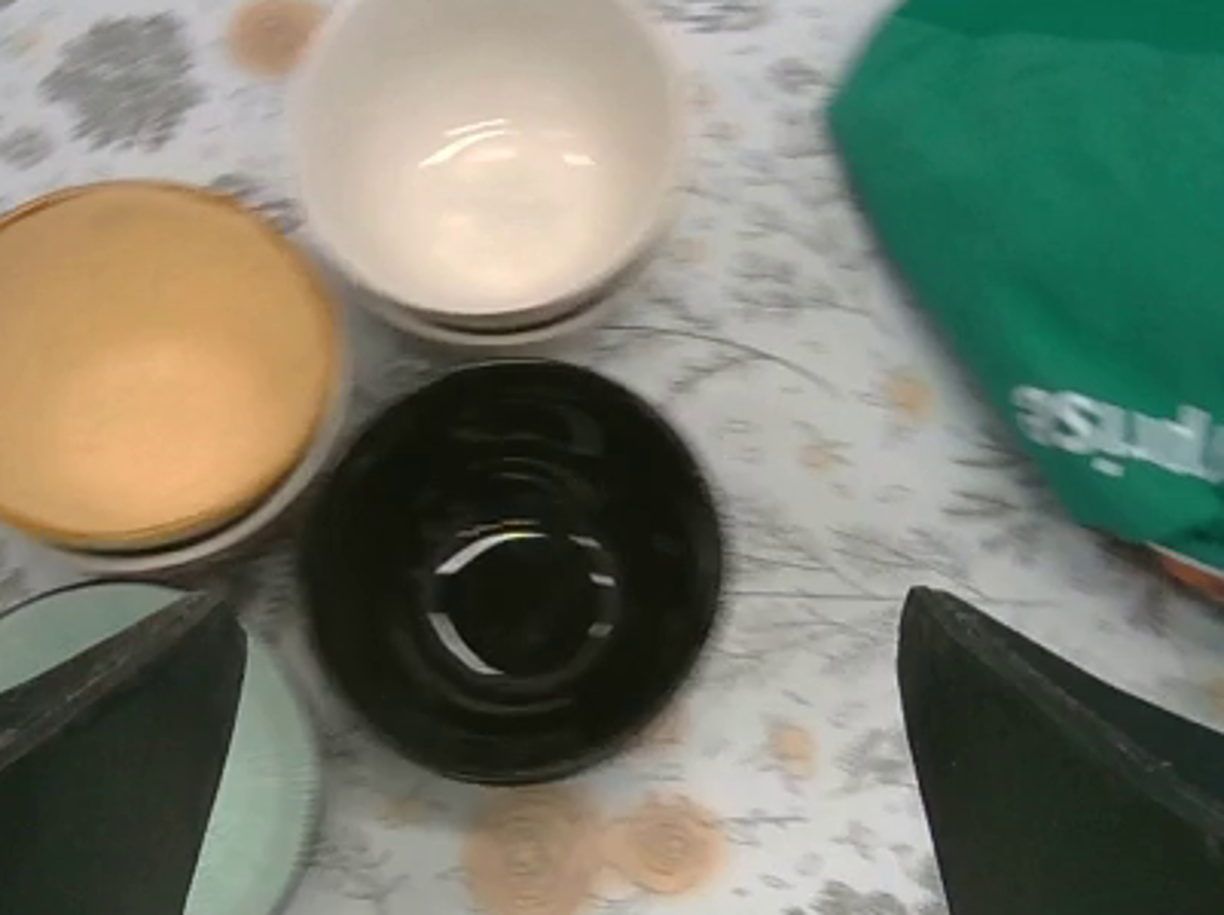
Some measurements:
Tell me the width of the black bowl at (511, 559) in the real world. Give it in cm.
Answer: 10.9 cm
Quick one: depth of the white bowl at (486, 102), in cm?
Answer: 38.5 cm
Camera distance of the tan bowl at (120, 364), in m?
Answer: 0.358 m
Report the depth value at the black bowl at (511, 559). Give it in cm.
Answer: 35.5 cm
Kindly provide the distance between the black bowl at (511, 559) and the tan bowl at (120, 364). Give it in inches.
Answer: 5.1 in
